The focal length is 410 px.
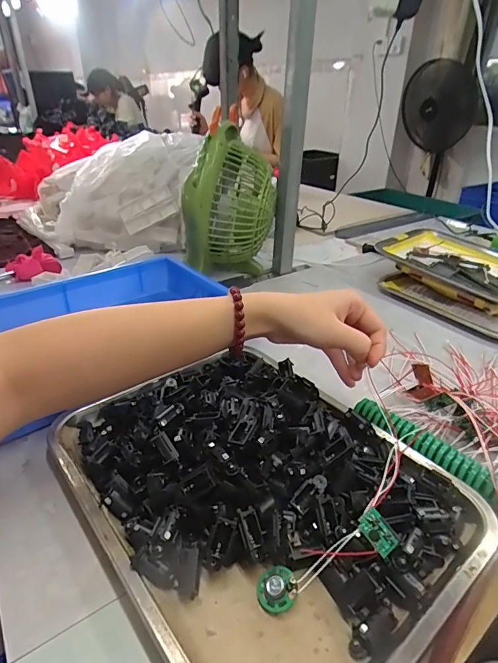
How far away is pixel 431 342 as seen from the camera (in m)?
0.593

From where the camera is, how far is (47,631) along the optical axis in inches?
10.70

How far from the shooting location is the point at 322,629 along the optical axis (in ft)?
0.897

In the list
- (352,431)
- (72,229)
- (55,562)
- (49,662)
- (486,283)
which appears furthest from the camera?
(72,229)

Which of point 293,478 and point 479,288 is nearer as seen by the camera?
point 293,478

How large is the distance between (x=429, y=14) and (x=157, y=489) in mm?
2848

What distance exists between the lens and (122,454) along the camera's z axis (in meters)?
0.360

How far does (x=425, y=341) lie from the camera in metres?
0.601

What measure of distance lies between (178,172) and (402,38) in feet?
7.131

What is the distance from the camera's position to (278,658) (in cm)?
25.7

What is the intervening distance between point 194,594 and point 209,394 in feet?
0.599

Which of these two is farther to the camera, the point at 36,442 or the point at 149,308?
the point at 36,442

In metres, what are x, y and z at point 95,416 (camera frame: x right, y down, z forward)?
(-0.162, 0.089, 0.432)

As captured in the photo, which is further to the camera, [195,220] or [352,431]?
[195,220]

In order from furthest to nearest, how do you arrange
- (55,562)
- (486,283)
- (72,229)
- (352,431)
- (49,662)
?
1. (72,229)
2. (486,283)
3. (352,431)
4. (55,562)
5. (49,662)

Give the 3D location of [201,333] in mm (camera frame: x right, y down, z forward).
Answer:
(-40, 1, 348)

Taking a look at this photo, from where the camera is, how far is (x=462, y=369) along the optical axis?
538 mm

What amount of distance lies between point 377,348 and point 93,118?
7.657 ft

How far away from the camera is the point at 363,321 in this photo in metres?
0.374

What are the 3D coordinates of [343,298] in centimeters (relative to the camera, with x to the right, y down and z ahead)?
(8.4, -2.9, 36.4)

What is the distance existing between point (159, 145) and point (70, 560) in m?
0.820

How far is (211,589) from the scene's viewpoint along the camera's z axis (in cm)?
29.4

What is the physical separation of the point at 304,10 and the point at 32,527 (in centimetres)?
74.2
